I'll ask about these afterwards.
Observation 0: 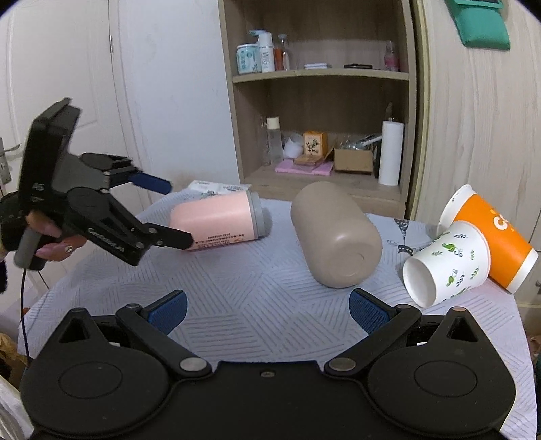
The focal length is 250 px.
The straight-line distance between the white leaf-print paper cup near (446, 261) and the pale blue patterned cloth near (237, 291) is 20.5cm.
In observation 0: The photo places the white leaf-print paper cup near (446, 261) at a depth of 18.1cm.
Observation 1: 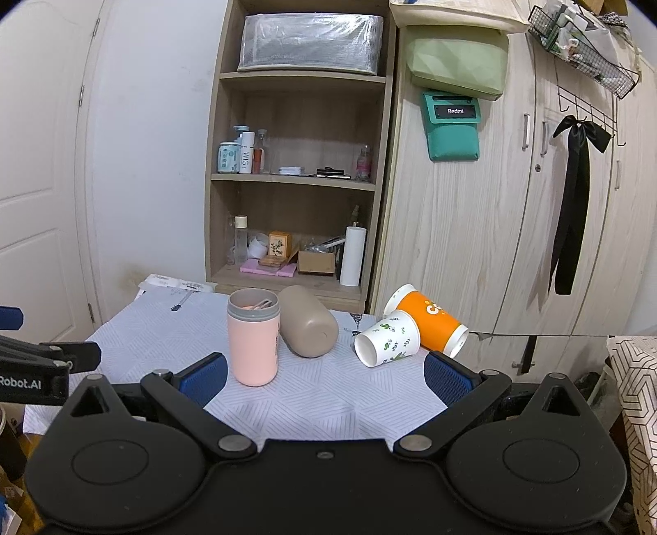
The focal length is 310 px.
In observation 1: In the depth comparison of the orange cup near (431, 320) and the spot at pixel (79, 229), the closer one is the orange cup near (431, 320).
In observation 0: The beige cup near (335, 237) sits 21.0cm from the camera.
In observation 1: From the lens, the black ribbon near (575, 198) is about 55.2cm away.
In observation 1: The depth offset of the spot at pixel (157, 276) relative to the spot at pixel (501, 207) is 40.7cm.
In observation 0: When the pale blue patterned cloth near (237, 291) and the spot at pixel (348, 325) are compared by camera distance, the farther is the pale blue patterned cloth near (237, 291).
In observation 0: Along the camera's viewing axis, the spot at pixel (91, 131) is 96.0cm out.
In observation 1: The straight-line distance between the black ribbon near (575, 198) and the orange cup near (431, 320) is 54.2cm.
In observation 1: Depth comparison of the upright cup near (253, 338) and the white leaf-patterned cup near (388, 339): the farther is the white leaf-patterned cup.
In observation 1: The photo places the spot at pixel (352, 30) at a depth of 59.6cm.
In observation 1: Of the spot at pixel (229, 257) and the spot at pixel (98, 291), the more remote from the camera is the spot at pixel (98, 291).
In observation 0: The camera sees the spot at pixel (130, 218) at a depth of 18.9cm.
